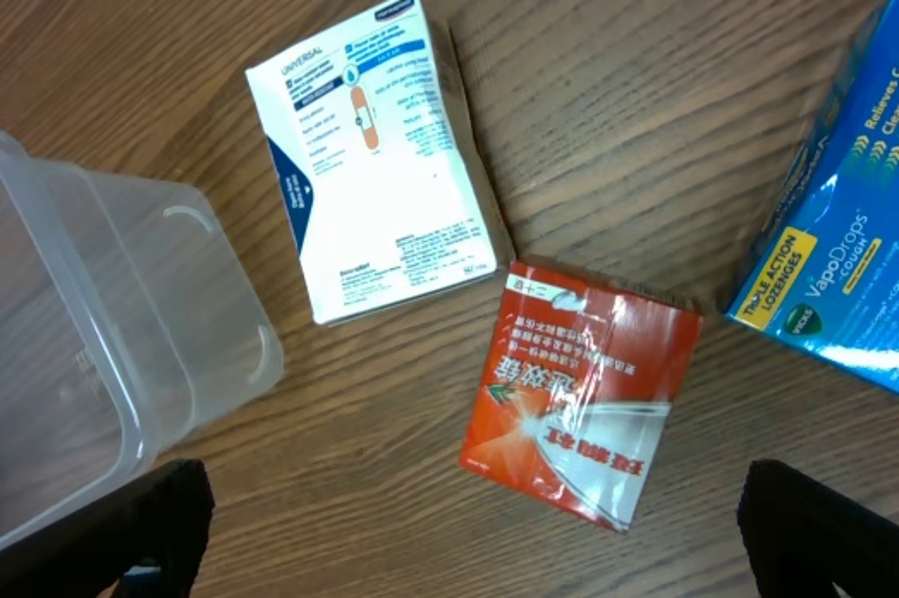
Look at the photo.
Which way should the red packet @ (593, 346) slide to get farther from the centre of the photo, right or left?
right
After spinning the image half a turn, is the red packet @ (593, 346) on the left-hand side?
yes
